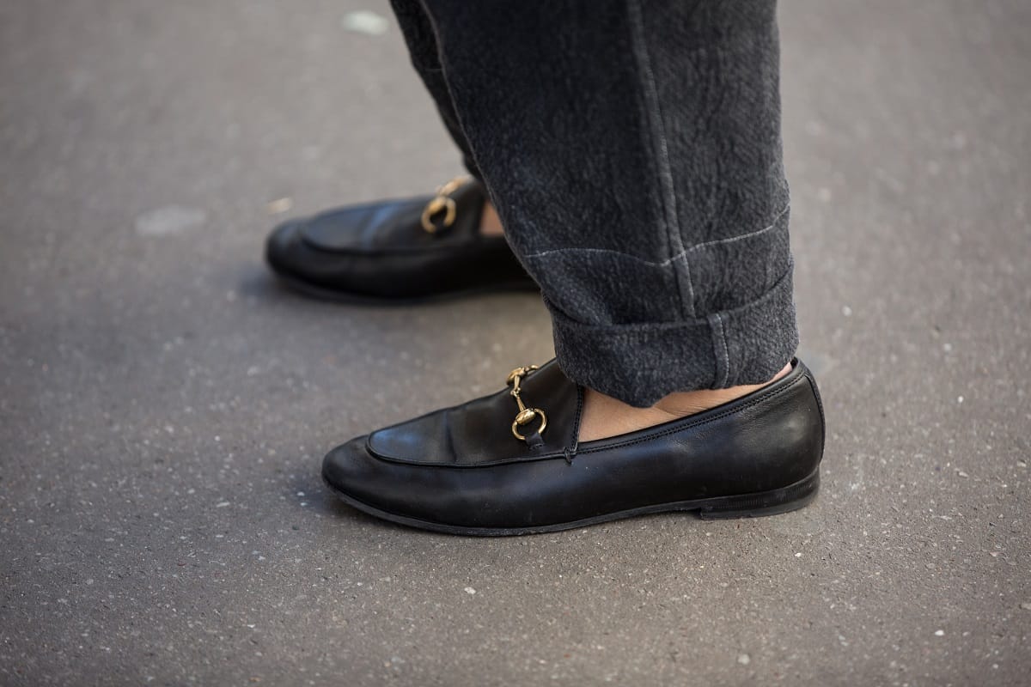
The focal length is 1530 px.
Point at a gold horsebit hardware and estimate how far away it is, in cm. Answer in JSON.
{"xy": [522, 409], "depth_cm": 83.1}
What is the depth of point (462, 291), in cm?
106.3
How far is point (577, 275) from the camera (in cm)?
75.7
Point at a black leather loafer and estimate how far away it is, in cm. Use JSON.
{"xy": [582, 476], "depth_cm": 82.1}
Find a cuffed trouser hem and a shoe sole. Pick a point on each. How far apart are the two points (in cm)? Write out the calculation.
Cuffed trouser hem: at (680, 350), depth ≈ 76.1 cm
Shoe sole: at (702, 507), depth ≈ 84.3 cm
Offset across the image ≈ 9.0 cm
Depth offset = 84.3 - 76.1 = 8.2 cm
Straight-line distance = sqrt(offset across the image^2 + depth offset^2) = sqrt(9.0^2 + 8.2^2) = 12.2 cm
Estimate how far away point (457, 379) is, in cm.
98.6
